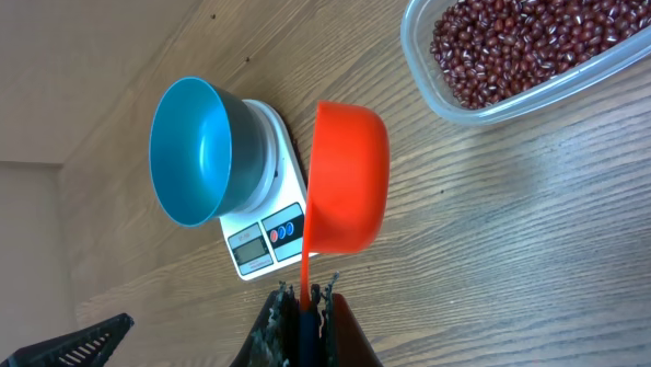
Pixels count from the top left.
How far from the camera would you say the surface at (338, 308) is? A rough figure will do.
8 centimeters.
How far does the surface at (632, 165) sit from the surface at (625, 78)? A rough figure will do.
6 centimeters.
Compared with the surface at (263, 352), is the surface at (625, 78) farther from the camera?
Yes.
